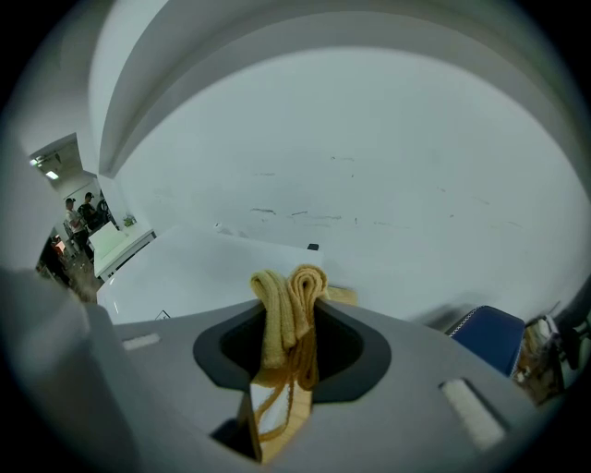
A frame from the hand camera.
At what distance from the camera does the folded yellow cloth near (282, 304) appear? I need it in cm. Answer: 8.8 centimeters from the camera.
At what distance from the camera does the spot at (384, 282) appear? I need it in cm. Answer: 36.1 centimeters from the camera.
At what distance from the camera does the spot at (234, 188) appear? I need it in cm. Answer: 36.5 centimeters from the camera.
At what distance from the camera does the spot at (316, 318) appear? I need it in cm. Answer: 9.1 centimeters from the camera.
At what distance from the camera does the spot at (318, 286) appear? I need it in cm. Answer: 9.9 centimeters from the camera.
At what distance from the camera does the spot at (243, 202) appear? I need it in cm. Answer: 38.0 centimeters from the camera.
